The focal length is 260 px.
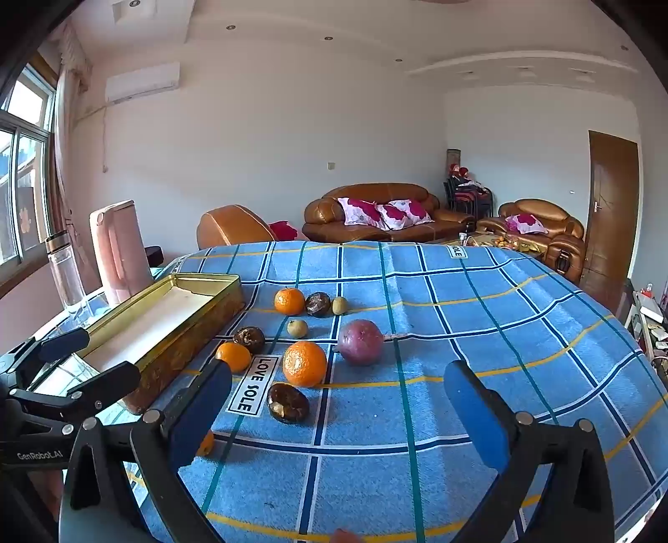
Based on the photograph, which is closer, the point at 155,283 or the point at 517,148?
the point at 155,283

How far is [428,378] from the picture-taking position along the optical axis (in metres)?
0.24

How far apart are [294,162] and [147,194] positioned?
1.61 metres

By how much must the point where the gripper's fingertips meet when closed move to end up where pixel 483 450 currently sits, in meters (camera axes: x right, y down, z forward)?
(0.049, 0.019, -0.066)

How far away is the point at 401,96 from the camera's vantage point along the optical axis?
2977mm

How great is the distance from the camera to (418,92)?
10.182ft

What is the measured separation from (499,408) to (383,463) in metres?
0.14

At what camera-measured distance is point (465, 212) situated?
3430mm

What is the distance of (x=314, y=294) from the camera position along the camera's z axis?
1.287 ft

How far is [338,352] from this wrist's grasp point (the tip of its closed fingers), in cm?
17.8

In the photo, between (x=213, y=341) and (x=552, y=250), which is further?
(x=552, y=250)

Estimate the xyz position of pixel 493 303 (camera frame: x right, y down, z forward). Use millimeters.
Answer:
(250, 26, 355)

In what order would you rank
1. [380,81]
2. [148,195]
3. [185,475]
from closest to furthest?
[185,475]
[148,195]
[380,81]

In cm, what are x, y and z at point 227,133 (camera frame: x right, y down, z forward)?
(-111.0, -156.4, 209.4)

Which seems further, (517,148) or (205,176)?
(517,148)

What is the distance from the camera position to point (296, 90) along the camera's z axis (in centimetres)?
226.4

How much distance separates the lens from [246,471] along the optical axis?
0.16 metres

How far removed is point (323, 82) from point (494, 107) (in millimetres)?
2830

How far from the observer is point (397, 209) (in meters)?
2.78

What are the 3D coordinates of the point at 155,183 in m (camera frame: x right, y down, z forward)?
(-1.750, -1.008, 1.873)

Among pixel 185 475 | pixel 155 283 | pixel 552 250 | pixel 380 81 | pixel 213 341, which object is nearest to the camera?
pixel 185 475

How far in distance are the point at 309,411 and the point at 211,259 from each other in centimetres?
43.7

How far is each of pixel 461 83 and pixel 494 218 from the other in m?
2.52

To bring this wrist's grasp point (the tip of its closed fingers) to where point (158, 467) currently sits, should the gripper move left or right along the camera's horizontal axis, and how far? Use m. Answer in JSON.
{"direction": "left", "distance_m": 0.047}

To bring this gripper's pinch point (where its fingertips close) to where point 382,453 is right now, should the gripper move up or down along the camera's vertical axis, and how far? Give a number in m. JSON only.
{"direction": "down", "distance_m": 0.099}

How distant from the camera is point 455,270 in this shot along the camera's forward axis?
1.434 ft

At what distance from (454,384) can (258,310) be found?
362 millimetres
